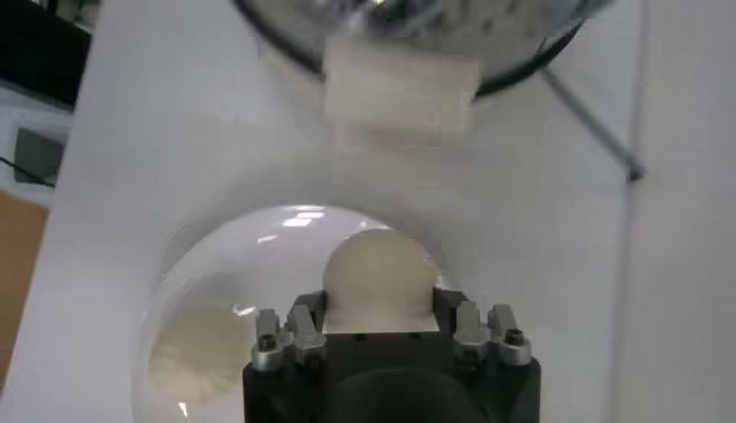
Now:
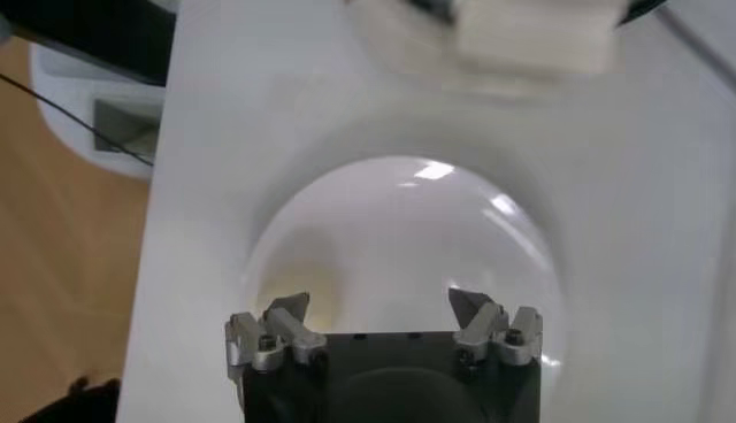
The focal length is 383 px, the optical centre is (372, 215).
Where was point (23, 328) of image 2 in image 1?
out of view
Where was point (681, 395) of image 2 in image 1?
out of view
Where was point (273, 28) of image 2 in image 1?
[191, 72]
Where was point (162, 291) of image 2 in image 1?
[53, 336]
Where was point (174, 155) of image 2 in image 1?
[79, 192]
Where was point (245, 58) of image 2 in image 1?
[162, 99]
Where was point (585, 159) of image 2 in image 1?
[487, 205]
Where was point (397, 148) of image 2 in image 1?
[310, 191]
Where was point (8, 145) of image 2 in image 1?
out of view
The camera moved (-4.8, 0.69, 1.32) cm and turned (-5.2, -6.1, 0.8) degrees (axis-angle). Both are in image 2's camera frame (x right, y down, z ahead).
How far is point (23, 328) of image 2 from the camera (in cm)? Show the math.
In image 1: out of view, so can't triangulate
Depth ~ 115.7 cm
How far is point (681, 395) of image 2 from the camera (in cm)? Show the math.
In image 1: out of view, so can't triangulate
Depth ~ 38.3 cm
